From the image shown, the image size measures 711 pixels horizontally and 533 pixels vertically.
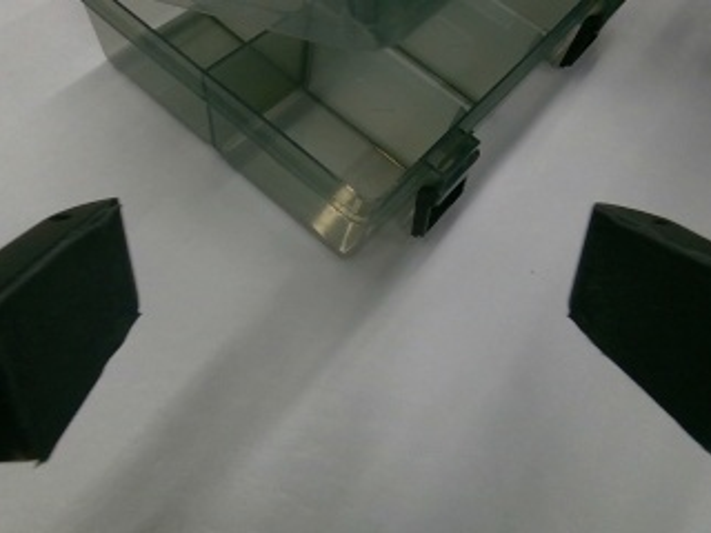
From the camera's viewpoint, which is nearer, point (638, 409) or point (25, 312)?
point (25, 312)

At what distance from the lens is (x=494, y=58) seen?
7.34 inches

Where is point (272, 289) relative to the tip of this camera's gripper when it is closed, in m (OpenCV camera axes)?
(-0.026, 0.012, 0.050)

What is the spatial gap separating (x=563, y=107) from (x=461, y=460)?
0.514ft

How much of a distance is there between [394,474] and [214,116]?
12.3cm

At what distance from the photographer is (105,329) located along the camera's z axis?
8.1cm

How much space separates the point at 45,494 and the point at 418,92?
15.8 cm

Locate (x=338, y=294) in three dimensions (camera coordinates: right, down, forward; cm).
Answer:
(-0.6, 0.9, 16.1)

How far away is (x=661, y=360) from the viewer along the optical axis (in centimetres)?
7.9

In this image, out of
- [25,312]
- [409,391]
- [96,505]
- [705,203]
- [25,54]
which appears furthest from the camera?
[705,203]

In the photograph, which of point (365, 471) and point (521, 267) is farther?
point (521, 267)

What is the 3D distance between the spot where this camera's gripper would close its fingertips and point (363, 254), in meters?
0.061

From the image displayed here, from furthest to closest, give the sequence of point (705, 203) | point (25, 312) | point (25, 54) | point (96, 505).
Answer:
point (705, 203)
point (25, 54)
point (96, 505)
point (25, 312)

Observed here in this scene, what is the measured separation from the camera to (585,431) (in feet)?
0.515

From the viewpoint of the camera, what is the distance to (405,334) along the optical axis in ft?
0.523

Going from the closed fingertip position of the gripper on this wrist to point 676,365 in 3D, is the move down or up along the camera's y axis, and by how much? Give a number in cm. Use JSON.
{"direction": "down", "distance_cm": 2.0}

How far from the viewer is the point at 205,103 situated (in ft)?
0.489

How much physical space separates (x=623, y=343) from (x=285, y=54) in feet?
0.450

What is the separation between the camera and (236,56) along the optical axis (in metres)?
0.144

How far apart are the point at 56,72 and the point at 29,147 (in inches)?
1.41

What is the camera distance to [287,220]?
0.169m

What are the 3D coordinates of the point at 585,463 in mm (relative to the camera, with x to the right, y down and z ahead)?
(71, 61, 153)

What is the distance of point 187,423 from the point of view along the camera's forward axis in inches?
5.36

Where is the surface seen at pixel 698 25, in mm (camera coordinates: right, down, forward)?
(176, -124, 257)

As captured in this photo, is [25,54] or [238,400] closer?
[238,400]

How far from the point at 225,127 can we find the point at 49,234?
0.088m

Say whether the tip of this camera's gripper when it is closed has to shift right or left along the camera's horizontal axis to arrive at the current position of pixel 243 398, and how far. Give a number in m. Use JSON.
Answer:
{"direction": "left", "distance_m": 0.032}
